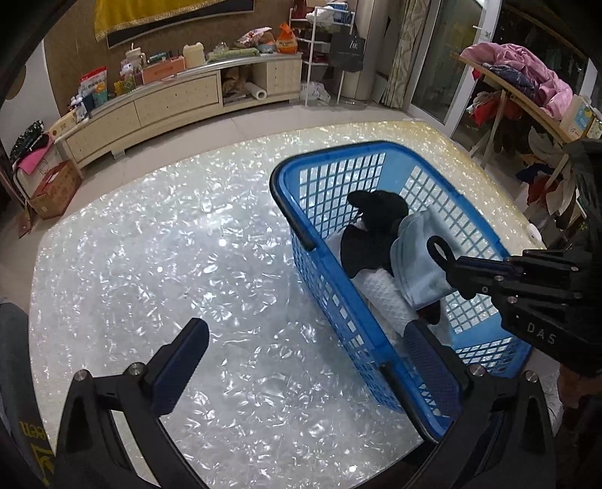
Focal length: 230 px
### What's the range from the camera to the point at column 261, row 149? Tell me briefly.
Approximately 42 cm.

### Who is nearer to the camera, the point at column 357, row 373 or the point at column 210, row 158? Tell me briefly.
I'd say the point at column 357, row 373.

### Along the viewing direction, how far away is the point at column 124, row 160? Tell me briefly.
About 106 cm from the camera.

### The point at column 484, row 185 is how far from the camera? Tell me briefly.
Depth: 46 cm.

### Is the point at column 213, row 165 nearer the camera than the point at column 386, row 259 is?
No.

